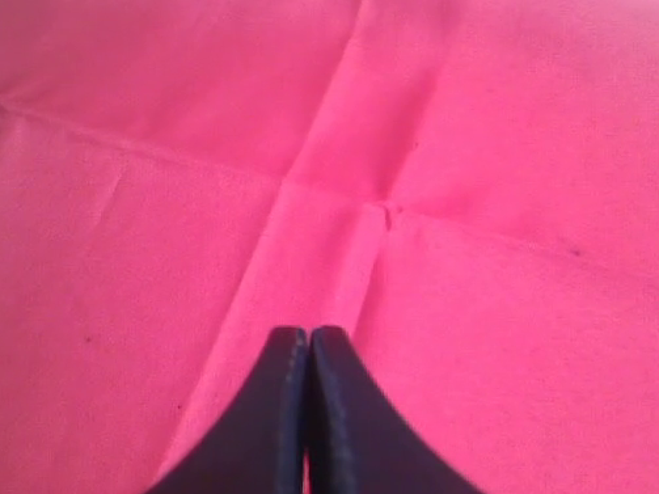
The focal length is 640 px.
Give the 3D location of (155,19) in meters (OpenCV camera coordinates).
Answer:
(-0.092, -0.120, 0.330)

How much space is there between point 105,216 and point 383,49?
6.09 inches

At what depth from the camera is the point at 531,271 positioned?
26.5 centimetres

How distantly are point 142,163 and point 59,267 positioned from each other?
6.0cm

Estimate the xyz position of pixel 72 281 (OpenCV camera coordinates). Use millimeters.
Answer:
(-113, 15, 284)

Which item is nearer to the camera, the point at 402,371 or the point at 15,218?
the point at 402,371

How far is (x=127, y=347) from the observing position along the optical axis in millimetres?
272

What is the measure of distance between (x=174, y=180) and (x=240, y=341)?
83 millimetres

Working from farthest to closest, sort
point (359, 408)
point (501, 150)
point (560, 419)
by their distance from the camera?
point (501, 150) → point (560, 419) → point (359, 408)

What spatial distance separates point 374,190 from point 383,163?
1.4 cm

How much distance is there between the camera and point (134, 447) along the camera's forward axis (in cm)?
25.8

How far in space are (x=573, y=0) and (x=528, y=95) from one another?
0.06m

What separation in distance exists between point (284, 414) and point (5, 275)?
0.24 metres

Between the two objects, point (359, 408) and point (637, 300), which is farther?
point (637, 300)

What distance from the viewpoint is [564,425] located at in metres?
0.25

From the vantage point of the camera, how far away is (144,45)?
1.068 feet

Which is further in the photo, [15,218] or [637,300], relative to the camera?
[15,218]

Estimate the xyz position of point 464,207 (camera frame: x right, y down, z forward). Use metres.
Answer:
(0.058, -0.017, 0.280)

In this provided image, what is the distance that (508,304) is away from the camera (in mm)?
263

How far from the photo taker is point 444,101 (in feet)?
0.98

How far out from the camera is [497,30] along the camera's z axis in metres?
0.31

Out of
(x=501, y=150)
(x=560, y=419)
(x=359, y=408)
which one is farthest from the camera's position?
(x=501, y=150)

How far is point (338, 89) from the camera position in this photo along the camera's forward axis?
30.6 cm
